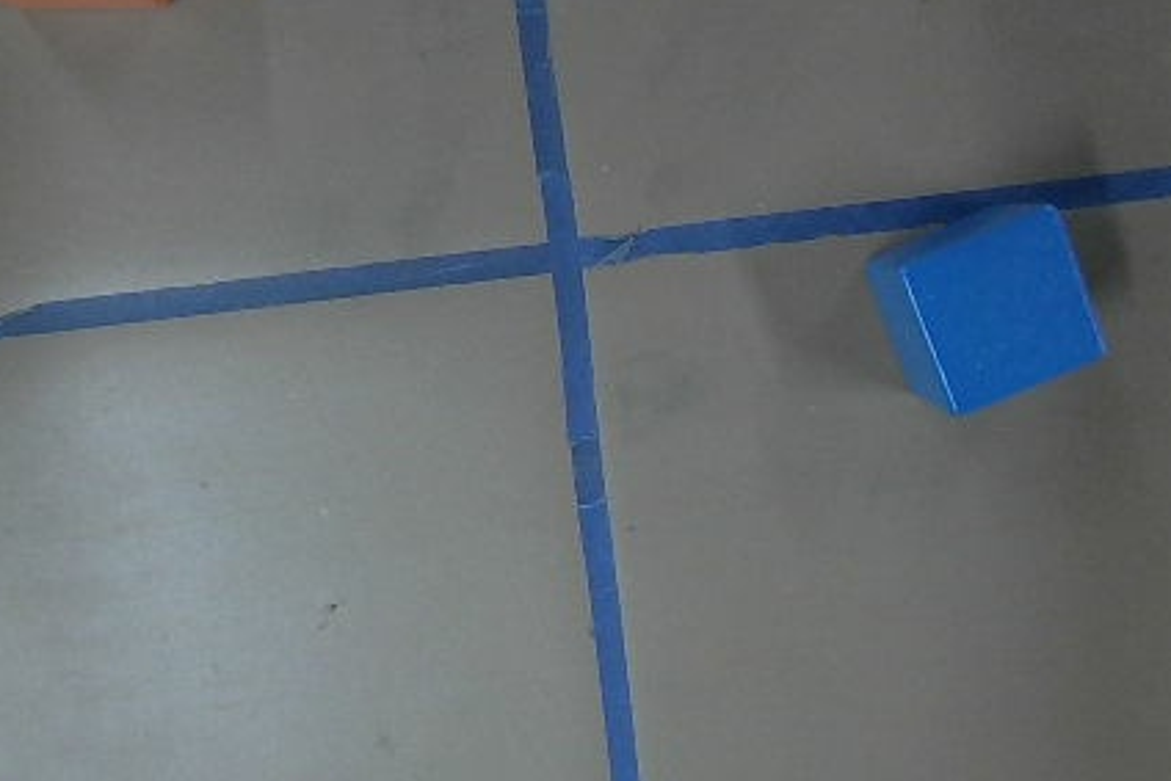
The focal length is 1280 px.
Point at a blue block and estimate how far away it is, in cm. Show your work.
Location: (984, 299)
Opposite edges: (896, 344), (1079, 272)
Span in the image = sqrt((1079 - 896)^2 + (344 - 272)^2) = 197 px
Real span ≈ 5.8 cm
Distance = focal length * real span / span in the image = 1280 * 5.8 / 197 = 37.7 cm
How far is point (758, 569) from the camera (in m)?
0.444
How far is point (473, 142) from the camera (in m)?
0.414
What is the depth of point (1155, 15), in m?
0.410
